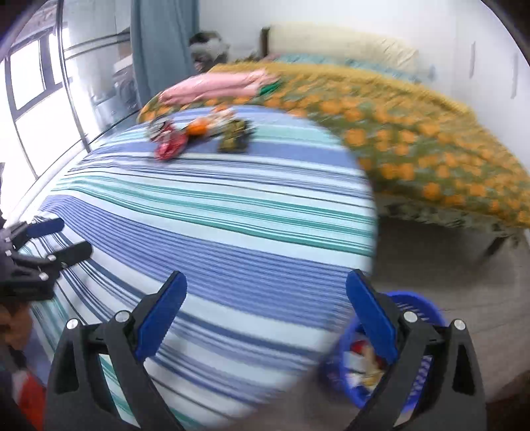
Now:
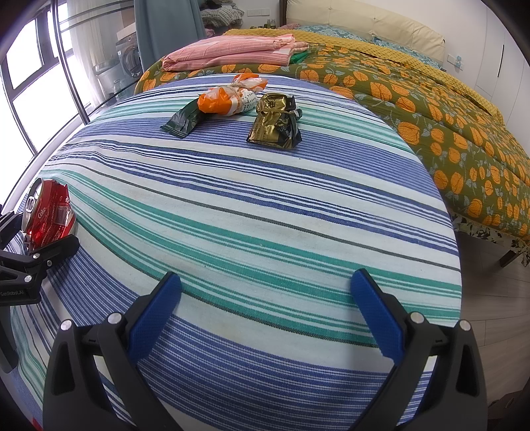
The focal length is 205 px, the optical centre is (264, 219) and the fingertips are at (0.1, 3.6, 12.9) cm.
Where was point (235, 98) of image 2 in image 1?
[212, 125]
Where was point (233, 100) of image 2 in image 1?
[210, 126]
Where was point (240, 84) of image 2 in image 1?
[217, 113]
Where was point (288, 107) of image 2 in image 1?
[245, 128]
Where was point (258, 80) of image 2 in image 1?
[230, 110]
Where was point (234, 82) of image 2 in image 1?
[213, 112]
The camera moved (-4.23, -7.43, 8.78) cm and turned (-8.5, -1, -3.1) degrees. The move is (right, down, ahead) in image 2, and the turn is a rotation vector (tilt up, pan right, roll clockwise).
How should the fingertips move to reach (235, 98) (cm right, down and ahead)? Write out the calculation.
Match in image 1: (212, 125)
Lens distortion: too large to triangulate
Depth by eye ≈ 20.0 cm
Right of the camera ≈ -3.3 cm
Down from the camera ≈ -13.6 cm
From the fingertips = (right, down, depth) − fingertips = (-3.3, -13.6, 20.0) − (0.1, 3.6, 12.9) = (-3.4, -17.2, 7.1) cm
Is that point where the fingertips would close? no
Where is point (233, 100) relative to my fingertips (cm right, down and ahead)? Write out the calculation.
Match in image 1: (210, 126)
Lens distortion: too large to triangulate
Depth by eye ≈ 19.9 cm
Right of the camera ≈ -3.5 cm
Down from the camera ≈ -13.3 cm
From the fingertips = (right, down, depth) − fingertips = (-3.5, -13.3, 19.9) − (0.1, 3.6, 12.9) = (-3.6, -16.9, 7.0) cm
Is that point where the fingertips would close? no
